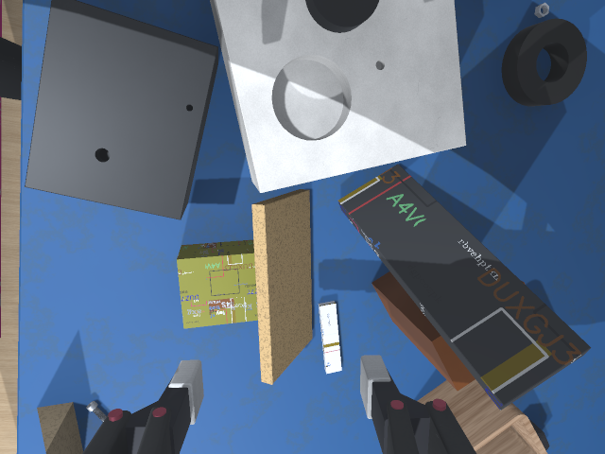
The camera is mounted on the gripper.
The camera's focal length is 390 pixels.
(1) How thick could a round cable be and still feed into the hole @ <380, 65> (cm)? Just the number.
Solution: 0.6
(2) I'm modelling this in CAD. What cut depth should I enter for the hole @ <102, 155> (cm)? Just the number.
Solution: 0.9
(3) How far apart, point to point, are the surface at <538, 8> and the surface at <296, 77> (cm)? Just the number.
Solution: 23.4
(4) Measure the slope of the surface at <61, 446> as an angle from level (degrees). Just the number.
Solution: 90
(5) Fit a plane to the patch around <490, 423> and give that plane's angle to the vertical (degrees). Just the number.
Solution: 0
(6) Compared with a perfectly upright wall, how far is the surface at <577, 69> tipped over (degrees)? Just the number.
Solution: 90
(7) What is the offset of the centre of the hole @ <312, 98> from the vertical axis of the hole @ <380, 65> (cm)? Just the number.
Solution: 5.0
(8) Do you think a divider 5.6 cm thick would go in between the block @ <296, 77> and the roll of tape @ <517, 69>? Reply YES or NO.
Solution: YES
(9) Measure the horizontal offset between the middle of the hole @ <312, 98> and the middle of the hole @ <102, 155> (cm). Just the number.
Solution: 13.4
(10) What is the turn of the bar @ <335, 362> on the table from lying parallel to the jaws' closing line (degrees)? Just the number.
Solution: 85
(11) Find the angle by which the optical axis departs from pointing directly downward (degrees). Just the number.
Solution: 18
